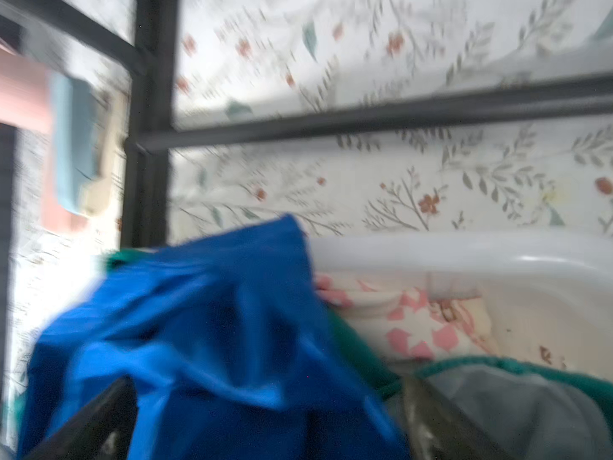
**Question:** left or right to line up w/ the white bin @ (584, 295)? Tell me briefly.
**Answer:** Going by the photo, right.

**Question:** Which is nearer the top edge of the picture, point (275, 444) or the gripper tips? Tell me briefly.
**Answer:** The gripper tips are closer to the top edge than point (275, 444).

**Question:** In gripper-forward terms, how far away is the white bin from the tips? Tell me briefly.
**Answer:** Approximately 2.6 inches.

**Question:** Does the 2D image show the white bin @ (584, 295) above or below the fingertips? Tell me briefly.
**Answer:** In the 2D image, the white bin @ (584, 295) is above the fingertips.

